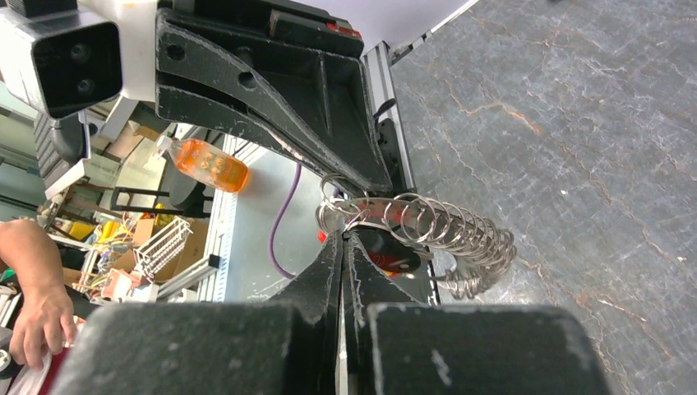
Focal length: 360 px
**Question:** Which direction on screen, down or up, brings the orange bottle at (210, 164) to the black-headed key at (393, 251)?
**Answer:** Down.

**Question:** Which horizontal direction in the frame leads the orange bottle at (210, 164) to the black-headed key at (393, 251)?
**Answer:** Right.

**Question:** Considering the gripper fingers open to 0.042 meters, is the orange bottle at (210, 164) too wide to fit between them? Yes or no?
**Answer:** Yes.

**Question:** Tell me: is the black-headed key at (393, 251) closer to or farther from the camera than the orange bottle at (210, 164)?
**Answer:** Closer.

